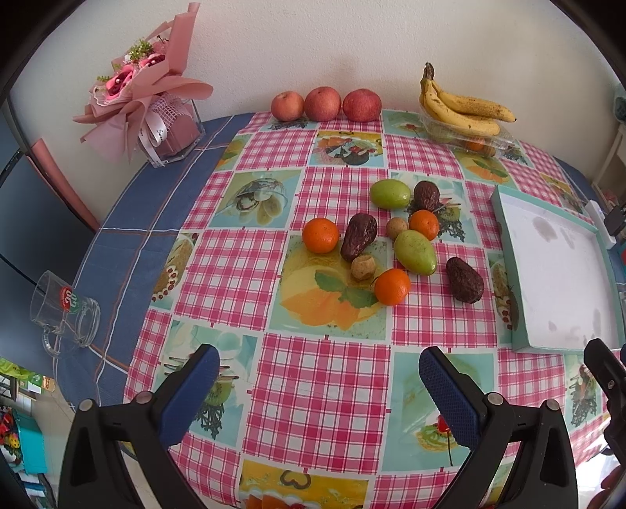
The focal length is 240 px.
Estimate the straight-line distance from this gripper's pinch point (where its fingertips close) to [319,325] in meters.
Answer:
0.098

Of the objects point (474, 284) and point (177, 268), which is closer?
point (474, 284)

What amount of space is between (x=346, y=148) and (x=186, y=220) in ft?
0.903

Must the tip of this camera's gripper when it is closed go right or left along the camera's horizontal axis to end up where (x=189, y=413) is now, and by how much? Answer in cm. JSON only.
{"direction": "left", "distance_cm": 4.8}

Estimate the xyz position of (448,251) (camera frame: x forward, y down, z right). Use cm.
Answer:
(25.1, -2.8, 15.4)

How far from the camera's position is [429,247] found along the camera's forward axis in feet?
0.721

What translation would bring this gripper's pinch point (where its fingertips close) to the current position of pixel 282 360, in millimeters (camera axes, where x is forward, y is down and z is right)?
(83, 45, -32)

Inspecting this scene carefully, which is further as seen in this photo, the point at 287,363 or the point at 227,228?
the point at 227,228

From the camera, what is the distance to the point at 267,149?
0.371 m

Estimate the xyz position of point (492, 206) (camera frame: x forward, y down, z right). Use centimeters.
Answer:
(27.6, -10.2, 26.1)

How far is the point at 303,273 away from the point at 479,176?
32.1cm

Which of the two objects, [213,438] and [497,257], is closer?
[213,438]

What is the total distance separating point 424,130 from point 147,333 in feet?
1.895

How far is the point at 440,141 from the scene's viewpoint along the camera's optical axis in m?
0.346

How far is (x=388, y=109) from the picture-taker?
42.8 centimetres

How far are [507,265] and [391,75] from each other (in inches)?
17.35

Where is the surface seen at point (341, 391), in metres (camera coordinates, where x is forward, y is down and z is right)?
(0.195, 0.103, 0.022)

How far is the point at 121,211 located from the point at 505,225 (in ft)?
2.181

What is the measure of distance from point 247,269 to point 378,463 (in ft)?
0.792

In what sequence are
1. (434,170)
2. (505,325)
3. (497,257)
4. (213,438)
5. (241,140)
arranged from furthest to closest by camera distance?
(241,140) → (434,170) → (497,257) → (505,325) → (213,438)

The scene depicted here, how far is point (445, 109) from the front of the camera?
0.288 m

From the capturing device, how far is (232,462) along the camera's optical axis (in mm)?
164

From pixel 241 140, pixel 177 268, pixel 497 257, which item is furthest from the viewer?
pixel 241 140

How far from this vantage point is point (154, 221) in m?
0.331

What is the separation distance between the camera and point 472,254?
0.245 meters

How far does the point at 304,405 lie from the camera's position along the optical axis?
191 millimetres

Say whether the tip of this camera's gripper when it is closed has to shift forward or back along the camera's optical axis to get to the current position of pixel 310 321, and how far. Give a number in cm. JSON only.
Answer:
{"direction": "forward", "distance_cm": 10.0}
